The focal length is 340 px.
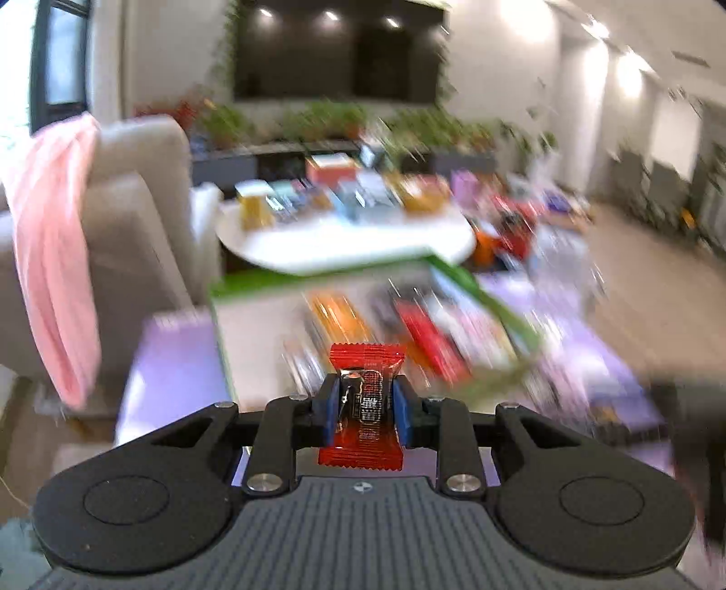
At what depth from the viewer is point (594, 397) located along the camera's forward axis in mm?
310

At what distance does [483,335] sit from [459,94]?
9.175 feet

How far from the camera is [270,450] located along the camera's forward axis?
72mm

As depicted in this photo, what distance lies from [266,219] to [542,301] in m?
0.708

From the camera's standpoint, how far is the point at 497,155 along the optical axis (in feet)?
8.880

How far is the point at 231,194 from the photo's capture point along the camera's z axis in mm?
2074

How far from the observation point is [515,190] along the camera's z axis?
102.53 inches

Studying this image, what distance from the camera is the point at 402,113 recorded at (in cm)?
229.5

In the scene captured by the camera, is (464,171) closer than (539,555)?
No

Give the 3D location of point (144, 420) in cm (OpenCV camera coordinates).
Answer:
(-20.0, 10.7, 25.3)

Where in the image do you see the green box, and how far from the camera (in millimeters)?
(508, 313), 330 millimeters

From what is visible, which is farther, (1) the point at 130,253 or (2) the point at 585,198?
(2) the point at 585,198

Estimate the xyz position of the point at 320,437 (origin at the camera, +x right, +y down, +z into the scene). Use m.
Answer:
(-0.012, 0.039, 0.094)

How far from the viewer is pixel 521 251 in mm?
970

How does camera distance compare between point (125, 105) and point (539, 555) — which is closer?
point (539, 555)

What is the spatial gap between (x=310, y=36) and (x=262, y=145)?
0.875m

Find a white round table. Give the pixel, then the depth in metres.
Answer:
(345, 245), 0.803 metres

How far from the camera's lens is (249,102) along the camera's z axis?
1945 millimetres

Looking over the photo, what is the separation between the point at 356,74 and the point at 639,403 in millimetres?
2524
